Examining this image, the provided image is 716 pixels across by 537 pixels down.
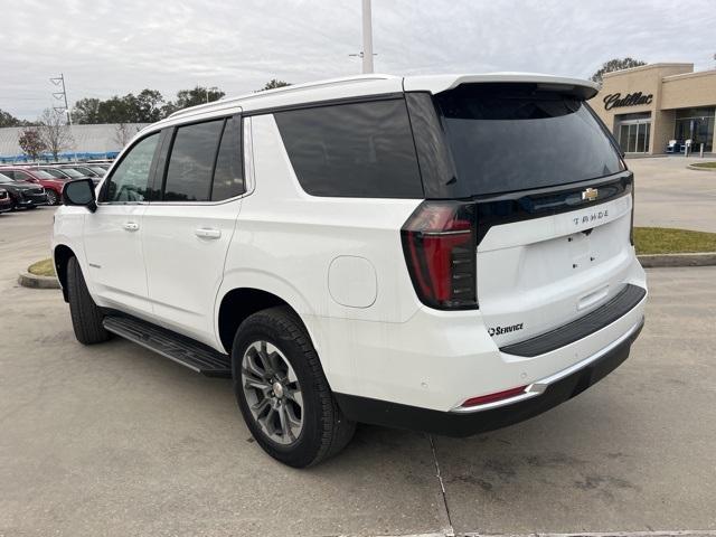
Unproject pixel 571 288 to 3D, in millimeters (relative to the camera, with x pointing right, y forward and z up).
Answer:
(1022, 2859, -94)

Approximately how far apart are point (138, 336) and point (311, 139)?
221 centimetres

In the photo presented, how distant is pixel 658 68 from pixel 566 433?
51523mm

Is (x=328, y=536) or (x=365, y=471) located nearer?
(x=328, y=536)

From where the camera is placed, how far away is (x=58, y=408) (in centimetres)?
412

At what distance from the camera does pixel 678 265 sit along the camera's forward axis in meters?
7.77

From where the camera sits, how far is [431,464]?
3262 millimetres

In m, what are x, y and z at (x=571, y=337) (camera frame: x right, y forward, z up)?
(0.99, 2.78, -0.32)

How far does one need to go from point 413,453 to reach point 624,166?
6.92 ft

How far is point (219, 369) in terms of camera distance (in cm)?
362

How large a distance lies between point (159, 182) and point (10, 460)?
190 cm

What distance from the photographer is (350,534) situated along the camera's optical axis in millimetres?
2689

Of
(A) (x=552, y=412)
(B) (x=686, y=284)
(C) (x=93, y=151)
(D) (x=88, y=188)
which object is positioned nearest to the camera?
(A) (x=552, y=412)

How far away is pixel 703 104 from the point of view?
44.2 m

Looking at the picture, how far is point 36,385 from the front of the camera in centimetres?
456

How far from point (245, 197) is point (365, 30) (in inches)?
380

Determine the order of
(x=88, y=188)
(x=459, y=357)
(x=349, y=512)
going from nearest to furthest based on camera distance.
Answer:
(x=459, y=357) < (x=349, y=512) < (x=88, y=188)

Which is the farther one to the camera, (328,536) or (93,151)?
(93,151)

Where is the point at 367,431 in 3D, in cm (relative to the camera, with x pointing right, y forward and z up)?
(6, 366, -100)

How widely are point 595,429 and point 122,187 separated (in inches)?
146

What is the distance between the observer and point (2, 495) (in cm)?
309

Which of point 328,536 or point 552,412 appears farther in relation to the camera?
point 552,412

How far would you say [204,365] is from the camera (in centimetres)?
366
